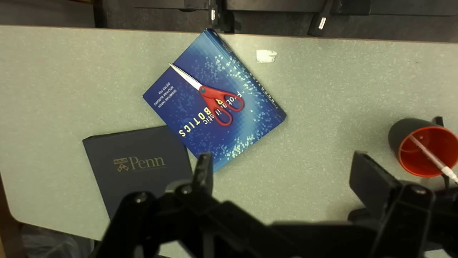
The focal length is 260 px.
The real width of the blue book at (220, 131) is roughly 24 centimetres.
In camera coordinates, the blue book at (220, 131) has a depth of 56 centimetres.
